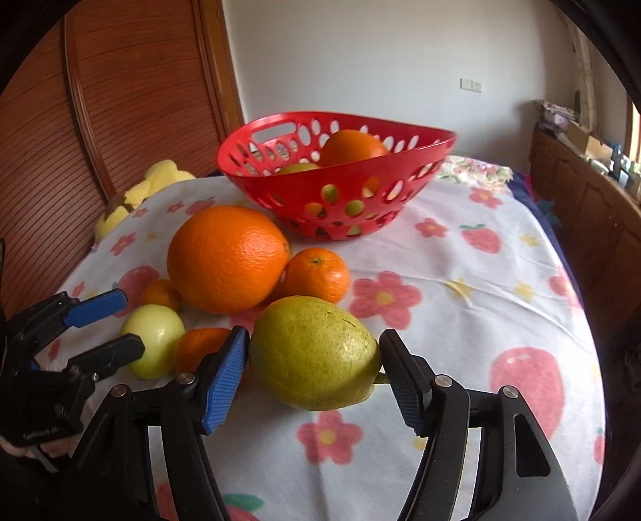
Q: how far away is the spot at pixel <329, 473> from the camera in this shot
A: Roughly 9.6 cm.
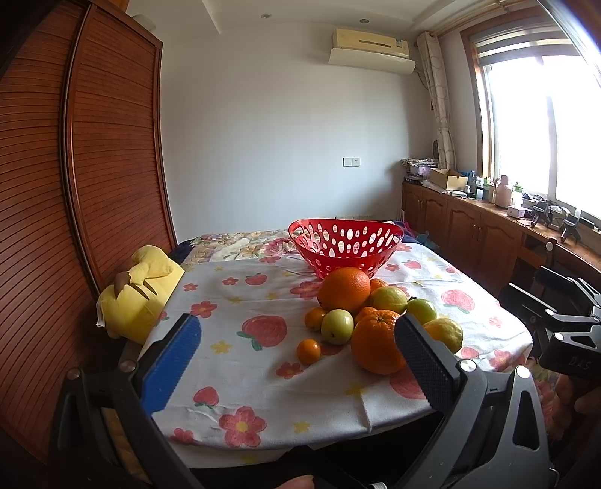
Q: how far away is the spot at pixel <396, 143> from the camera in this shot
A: Roughly 204.7 cm.
